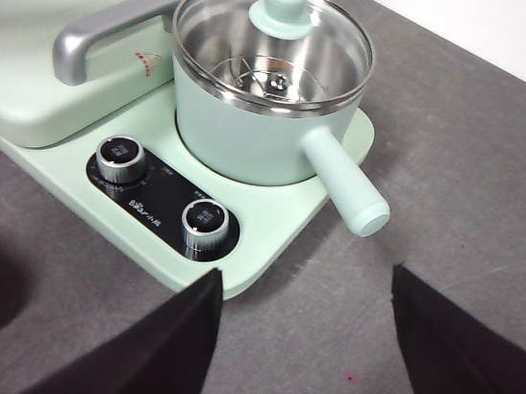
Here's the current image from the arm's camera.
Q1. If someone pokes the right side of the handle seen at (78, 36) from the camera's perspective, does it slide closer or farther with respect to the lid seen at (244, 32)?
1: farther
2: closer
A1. 1

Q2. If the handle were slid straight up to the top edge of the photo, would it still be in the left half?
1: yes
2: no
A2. 1

